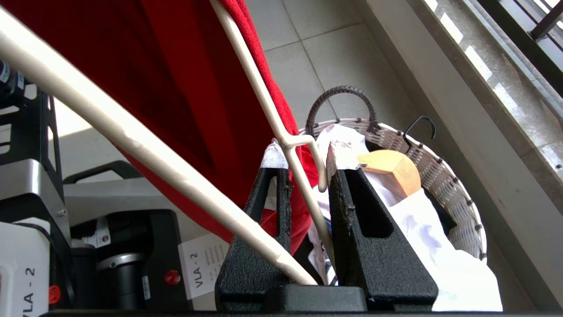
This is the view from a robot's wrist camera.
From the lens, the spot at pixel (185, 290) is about 519 millimeters away.
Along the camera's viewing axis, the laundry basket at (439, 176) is 493 millimeters out.
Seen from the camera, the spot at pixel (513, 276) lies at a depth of 712 millimeters.
